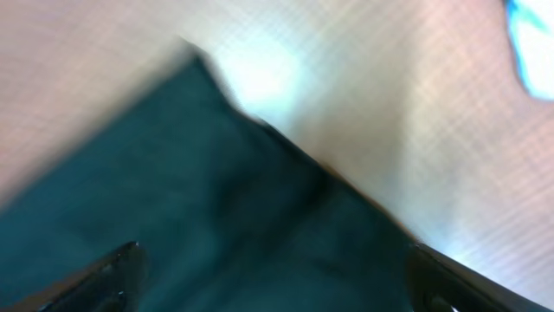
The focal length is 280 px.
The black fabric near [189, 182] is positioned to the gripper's left.
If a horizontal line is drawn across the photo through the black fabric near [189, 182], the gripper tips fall below it.
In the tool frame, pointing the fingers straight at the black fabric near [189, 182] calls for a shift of 6 cm to the left and 3 cm down.
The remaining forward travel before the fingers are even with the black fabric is 10 cm.
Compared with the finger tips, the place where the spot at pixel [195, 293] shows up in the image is lower.
